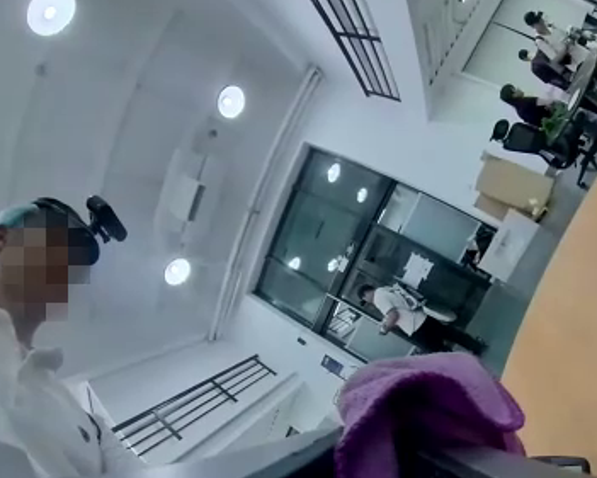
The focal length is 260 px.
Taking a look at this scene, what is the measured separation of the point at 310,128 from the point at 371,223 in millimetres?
2719

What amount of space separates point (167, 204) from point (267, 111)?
9.450ft

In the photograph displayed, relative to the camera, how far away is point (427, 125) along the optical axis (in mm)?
4718

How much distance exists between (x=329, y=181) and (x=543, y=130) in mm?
4768

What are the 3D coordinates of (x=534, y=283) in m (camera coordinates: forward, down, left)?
(2.115, 0.370, -2.678)

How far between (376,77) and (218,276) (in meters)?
5.817

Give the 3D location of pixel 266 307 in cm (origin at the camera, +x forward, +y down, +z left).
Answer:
(656.0, 170.7, 86.8)

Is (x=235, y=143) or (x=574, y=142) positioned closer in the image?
(x=574, y=142)

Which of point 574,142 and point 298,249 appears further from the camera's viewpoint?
point 298,249

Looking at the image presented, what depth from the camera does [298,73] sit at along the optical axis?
5.812 meters

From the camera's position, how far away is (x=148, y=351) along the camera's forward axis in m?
5.571

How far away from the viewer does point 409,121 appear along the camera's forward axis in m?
4.929

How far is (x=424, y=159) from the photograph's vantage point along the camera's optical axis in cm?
473.4

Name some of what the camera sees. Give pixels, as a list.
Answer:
- cloth (409, 426)

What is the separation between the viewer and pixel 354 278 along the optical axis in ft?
18.351

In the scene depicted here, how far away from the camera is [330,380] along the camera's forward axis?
5425 mm

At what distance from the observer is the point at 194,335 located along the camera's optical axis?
269.05 inches
